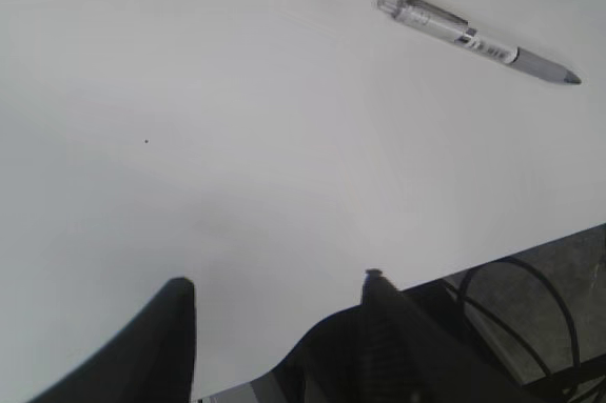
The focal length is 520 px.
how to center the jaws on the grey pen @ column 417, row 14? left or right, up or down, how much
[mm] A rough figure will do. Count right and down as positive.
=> (82, -53)
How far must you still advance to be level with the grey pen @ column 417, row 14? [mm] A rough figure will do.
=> 214
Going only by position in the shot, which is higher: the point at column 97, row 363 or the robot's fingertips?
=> the robot's fingertips
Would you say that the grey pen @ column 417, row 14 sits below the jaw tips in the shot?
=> no
